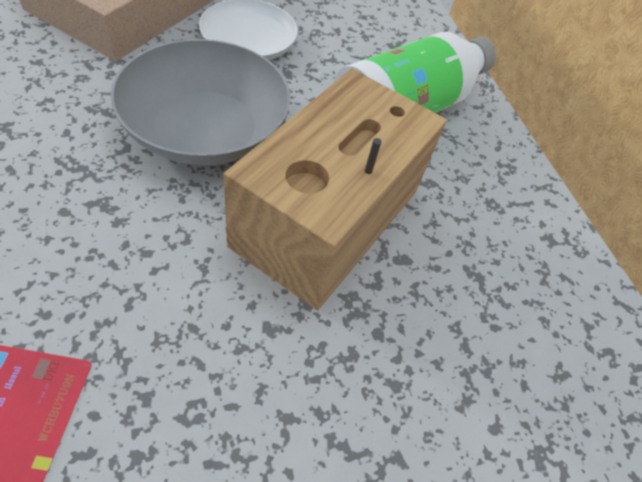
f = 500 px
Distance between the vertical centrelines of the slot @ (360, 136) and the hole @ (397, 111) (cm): 3.6 centimeters
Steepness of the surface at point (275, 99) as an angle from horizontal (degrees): 54 deg
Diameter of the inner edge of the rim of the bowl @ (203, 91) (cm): 12.1 centimeters
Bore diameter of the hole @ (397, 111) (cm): 1.0 centimeters
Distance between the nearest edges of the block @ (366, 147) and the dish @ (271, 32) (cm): 10.4 centimeters
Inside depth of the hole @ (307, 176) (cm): 1.1 centimeters
